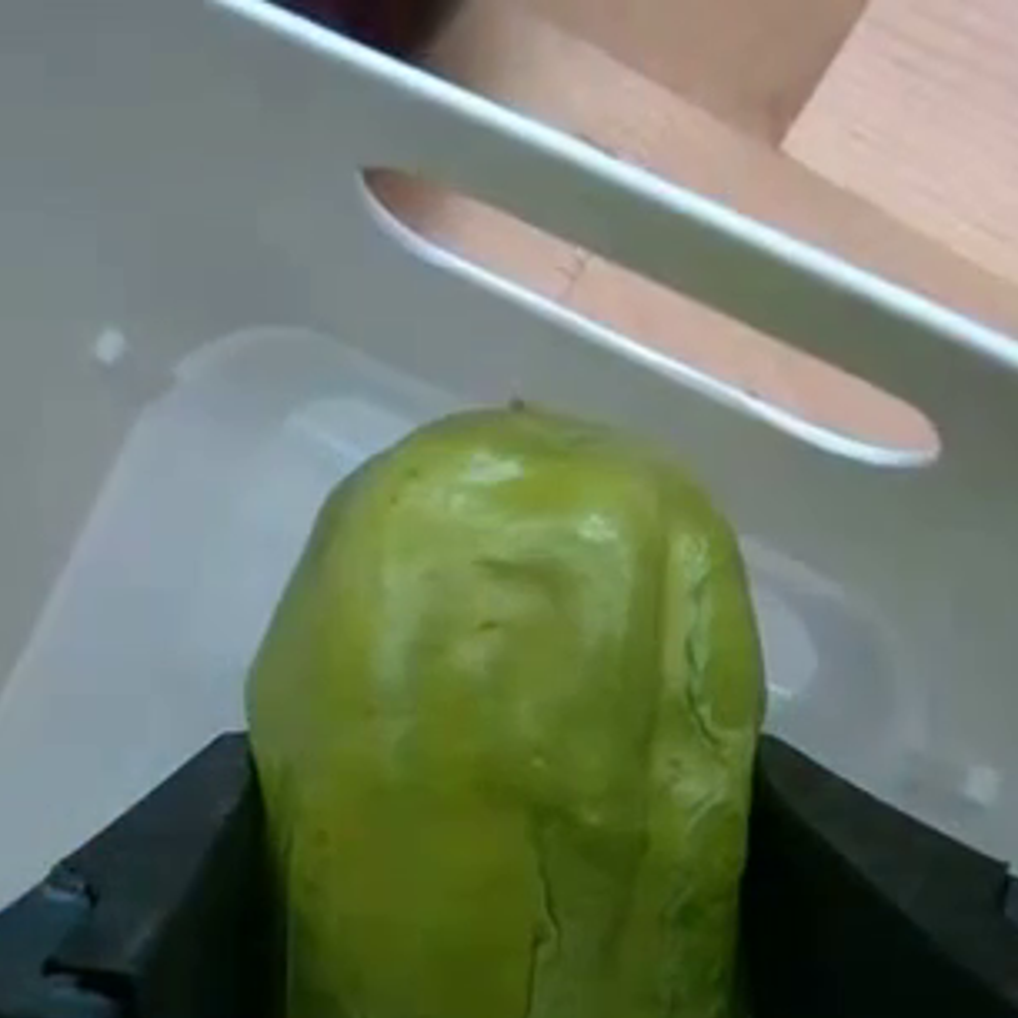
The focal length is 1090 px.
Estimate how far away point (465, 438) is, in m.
0.091
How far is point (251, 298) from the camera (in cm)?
15.8
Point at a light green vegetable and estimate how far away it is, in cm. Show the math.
Position in the image: (512, 802)
Endpoints: (265, 802), (749, 802)
Apparent size = 749 − 265 = 484 px
Actual size ≈ 3.8 cm
Distance from the camera = focal length × actual size ÷ apparent size = 1090 × 3.8 ÷ 484 = 8.6 cm
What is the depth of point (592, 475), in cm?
8.7
